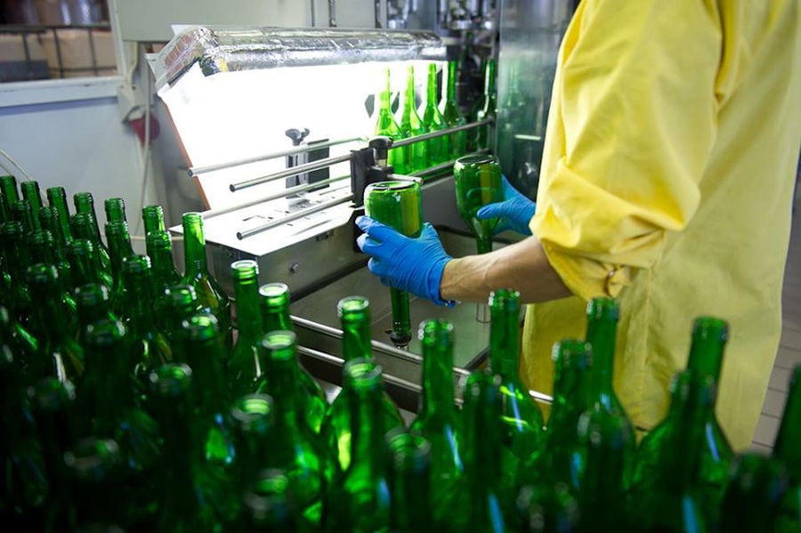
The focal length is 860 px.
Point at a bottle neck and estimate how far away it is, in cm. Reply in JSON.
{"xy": [602, 356], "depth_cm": 83.7}
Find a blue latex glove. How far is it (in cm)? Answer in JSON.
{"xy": [405, 258], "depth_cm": 115.3}
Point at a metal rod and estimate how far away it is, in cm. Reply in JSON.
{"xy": [269, 157], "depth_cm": 133.6}
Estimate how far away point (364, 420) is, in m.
0.75
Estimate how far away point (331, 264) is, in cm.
139.1
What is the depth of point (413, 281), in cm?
115.8
